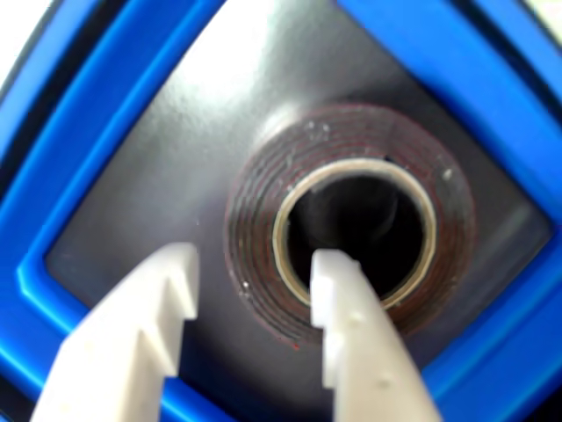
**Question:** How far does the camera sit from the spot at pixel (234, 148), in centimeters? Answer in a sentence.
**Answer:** The camera sees the spot at pixel (234, 148) at a depth of 13.3 centimeters.

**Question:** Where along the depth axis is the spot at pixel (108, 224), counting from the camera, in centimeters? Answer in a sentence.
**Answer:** From the viewpoint of this photo, the spot at pixel (108, 224) is 14.8 centimeters away.

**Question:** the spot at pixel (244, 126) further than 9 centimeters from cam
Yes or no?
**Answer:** yes

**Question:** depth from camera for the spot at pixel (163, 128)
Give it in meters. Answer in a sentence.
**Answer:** The spot at pixel (163, 128) has a depth from the camera of 0.133 meters.

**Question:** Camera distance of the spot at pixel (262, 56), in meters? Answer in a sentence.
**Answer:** The depth of the spot at pixel (262, 56) is 0.121 meters.

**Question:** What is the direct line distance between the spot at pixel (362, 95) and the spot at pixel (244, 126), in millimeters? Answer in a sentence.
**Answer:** The actual distance between the spot at pixel (362, 95) and the spot at pixel (244, 126) is close to 70 millimeters.

